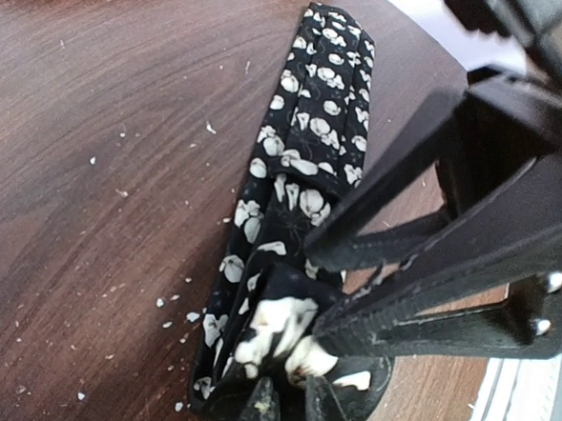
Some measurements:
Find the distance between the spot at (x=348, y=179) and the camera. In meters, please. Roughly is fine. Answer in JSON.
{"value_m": 0.19}
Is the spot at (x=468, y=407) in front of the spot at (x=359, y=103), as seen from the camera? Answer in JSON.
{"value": true}
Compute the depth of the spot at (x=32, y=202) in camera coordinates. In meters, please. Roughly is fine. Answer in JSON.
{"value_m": 0.12}
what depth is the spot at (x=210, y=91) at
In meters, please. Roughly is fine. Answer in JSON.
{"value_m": 0.19}
